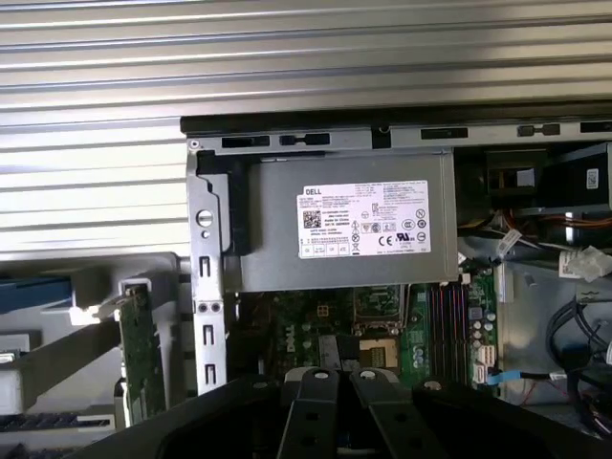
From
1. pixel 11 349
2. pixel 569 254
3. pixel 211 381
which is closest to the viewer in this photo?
pixel 211 381

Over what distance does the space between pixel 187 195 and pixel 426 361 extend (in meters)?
0.284

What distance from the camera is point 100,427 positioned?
35.5 cm

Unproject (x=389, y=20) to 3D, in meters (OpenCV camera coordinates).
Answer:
(0.082, -0.210, 0.370)

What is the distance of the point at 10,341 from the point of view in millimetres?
364

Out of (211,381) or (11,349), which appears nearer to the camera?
(211,381)

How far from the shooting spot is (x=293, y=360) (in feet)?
1.204

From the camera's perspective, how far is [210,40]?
373 mm

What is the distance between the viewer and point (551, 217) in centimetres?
36.1

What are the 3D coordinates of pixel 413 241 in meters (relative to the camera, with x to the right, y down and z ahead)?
(0.063, 0.005, 0.223)

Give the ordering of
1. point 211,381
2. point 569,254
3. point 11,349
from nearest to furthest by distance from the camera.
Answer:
1. point 211,381
2. point 569,254
3. point 11,349

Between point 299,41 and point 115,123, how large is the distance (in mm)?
202

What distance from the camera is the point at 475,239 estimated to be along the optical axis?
1.231 ft

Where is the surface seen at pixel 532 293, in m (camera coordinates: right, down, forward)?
(0.230, 0.061, 0.382)

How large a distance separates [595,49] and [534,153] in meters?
0.248

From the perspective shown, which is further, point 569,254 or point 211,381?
point 569,254

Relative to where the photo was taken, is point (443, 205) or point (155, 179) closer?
point (443, 205)

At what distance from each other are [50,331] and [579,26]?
1.984ft

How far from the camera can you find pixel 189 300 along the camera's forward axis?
1.265 ft

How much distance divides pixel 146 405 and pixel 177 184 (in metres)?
0.207

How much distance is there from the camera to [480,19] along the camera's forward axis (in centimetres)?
36.8

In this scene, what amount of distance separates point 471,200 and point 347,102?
0.156 m

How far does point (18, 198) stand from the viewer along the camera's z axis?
14.95 inches
